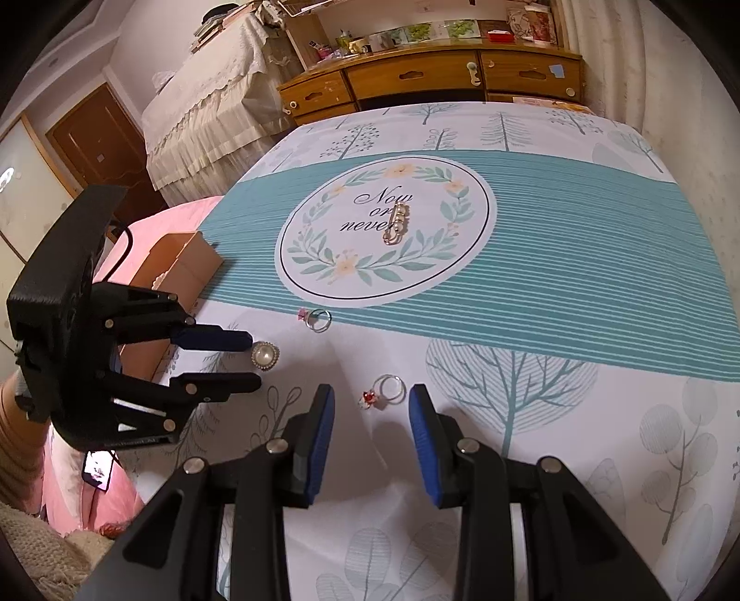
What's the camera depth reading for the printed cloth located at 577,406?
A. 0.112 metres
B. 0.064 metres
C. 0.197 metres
A.
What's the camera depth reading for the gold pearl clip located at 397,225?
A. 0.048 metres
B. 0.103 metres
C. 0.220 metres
C.
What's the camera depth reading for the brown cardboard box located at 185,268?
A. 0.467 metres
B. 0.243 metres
B.
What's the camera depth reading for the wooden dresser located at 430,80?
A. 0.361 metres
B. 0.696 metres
B.
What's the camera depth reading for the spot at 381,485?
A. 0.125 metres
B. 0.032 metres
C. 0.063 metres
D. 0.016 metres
A.
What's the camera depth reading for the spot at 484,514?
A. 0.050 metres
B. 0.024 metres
A.
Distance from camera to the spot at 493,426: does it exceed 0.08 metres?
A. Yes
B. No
A.
